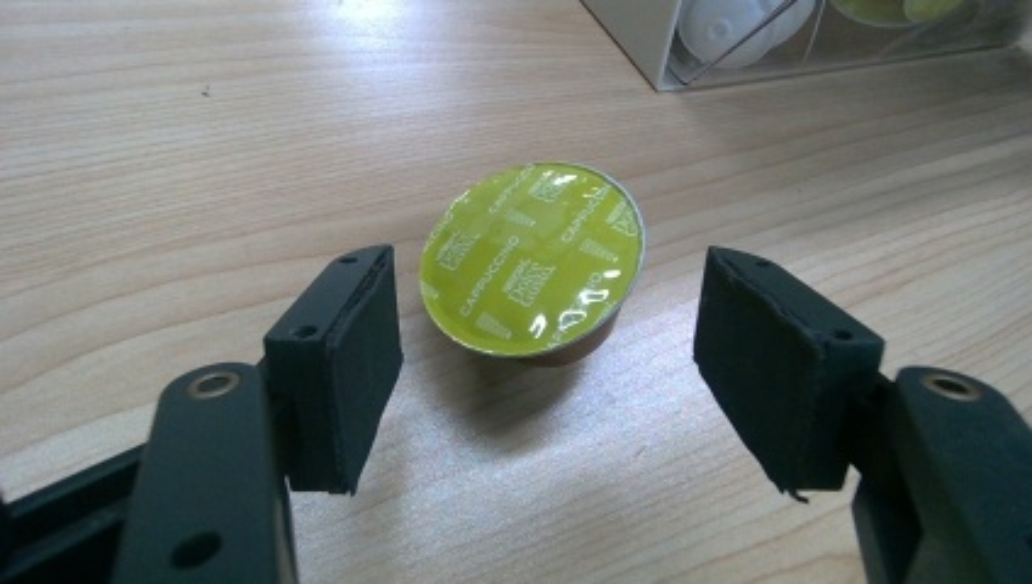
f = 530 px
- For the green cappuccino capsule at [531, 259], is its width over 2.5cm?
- yes
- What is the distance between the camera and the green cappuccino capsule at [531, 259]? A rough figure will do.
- 0.12m
